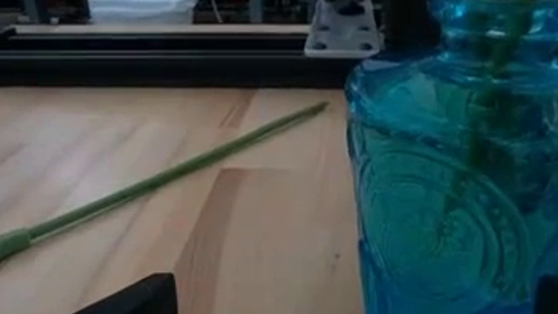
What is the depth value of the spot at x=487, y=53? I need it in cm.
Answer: roughly 10.6 centimetres
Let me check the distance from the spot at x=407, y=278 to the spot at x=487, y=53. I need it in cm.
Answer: roughly 5.4 centimetres
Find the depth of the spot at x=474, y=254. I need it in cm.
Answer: roughly 10.9 centimetres
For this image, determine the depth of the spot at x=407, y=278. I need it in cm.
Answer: roughly 12.0 centimetres
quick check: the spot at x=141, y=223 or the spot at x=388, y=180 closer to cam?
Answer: the spot at x=388, y=180
